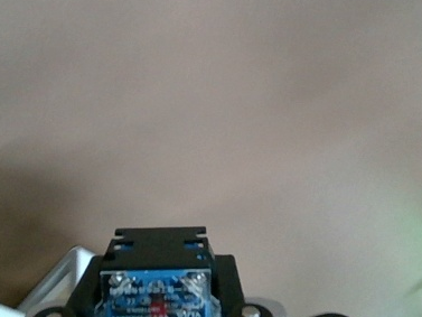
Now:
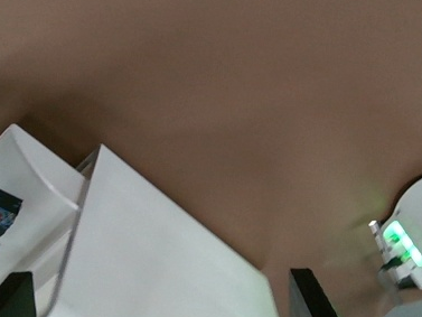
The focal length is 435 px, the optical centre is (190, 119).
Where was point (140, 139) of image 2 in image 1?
hidden
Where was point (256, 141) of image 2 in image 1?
[302, 210]
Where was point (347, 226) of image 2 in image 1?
[408, 289]
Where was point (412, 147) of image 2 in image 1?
out of view
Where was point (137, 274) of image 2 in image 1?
out of view
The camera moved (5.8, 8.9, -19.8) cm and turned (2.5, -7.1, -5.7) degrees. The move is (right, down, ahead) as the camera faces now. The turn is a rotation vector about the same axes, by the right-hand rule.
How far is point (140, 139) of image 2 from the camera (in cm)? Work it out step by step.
Same point in image 1: hidden, so can't triangulate
Depth by eye ≈ 59.4 cm
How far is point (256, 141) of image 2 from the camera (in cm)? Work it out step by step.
Same point in image 1: (302, 210)
Lens distortion: small
Without the rotation = (302, 210) rotated by (-2.5, 7.1, 5.7) degrees = (352, 248)
Disparity in y = 248 - 141 = 107 px
Pixels from centre = 248 - 119 = 129 px
Depth = (focal length · move down - pixels from centre · move ahead) / disparity = (435 · 8.9 - 129 · (-19.8)) / 107 = (3871.5 - (-2554.2)) / 107 = 6425.7 / 107 = 60.1 cm
